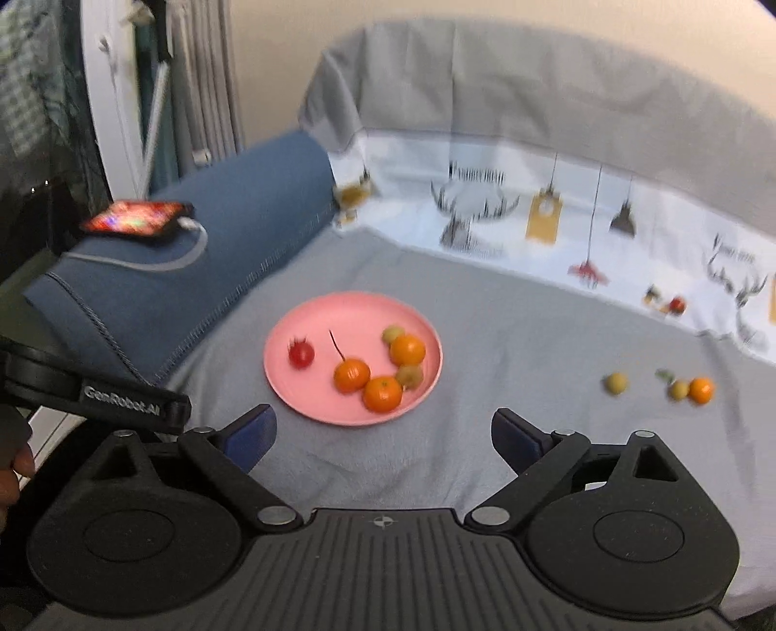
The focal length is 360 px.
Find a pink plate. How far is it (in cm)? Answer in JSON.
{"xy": [357, 318], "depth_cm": 46.5}
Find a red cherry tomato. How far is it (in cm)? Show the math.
Location: (300, 351)
Opposite edges: (301, 339), (301, 369)
Size in the image = 369 - 339 = 30 px
True size ~ 3.3 cm
Distance from the camera = focal length * true size / size in the image = 360 * 3.3 / 30 = 39.6 cm
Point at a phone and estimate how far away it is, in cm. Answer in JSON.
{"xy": [141, 220], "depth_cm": 34.3}
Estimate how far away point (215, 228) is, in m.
0.407
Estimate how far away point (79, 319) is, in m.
0.255
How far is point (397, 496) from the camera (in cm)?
29.7
